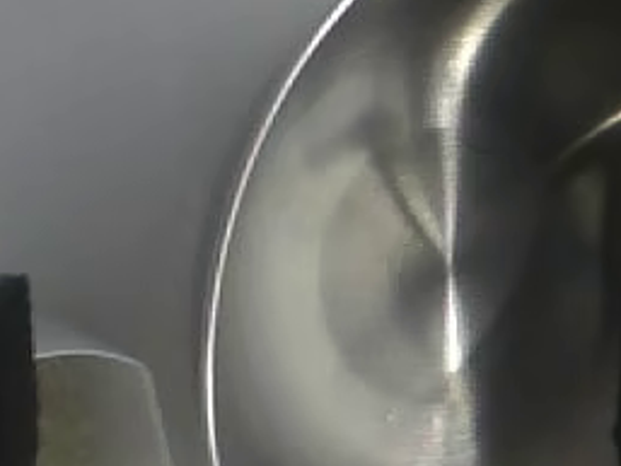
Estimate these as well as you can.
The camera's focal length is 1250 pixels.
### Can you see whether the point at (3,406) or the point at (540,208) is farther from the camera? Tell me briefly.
That's the point at (540,208).

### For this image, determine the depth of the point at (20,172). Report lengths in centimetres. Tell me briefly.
I'd estimate 32.9 cm.

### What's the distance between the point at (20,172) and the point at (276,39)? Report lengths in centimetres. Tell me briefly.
Looks like 8.0 cm.

